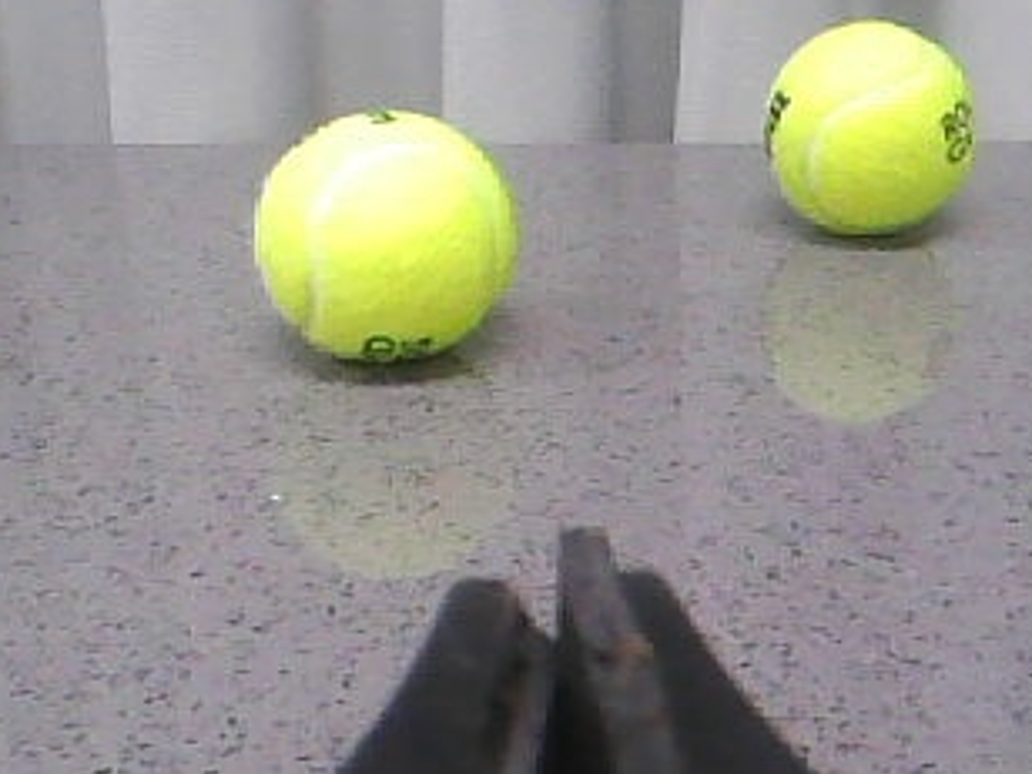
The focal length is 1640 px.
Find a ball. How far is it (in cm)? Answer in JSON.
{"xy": [387, 216], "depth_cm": 42.9}
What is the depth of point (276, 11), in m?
0.681
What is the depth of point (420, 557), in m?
0.356
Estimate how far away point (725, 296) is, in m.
0.505
